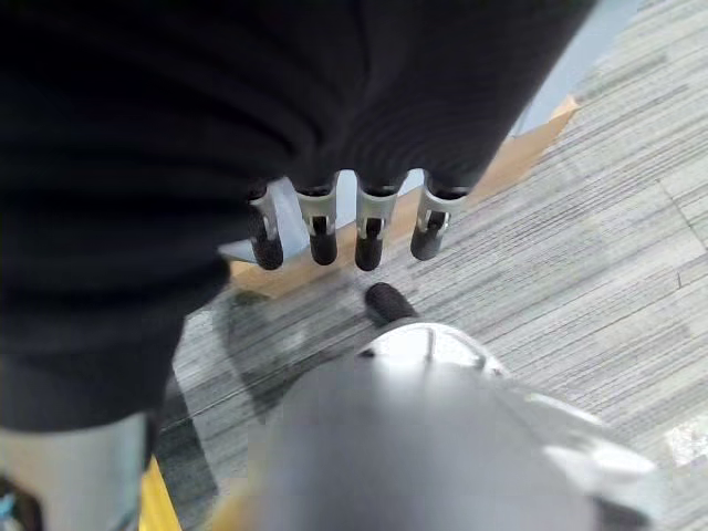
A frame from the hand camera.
The camera is separated from the spot at pixel (214,188) by 0.063 metres.
The depth of the spot at pixel (541,138) is 0.449 metres.
The spot at pixel (635,50) sits deeper in the scene than the spot at pixel (127,280), by 0.483 metres.
The segment joining the spot at pixel (547,373) and the spot at pixel (59,468) has a length of 0.597 metres.
The depth gap between the spot at pixel (59,468) and the farther spot at pixel (547,373) is 0.454 metres.
The distance from the camera to the spot at pixel (568,162) is 0.547 metres.
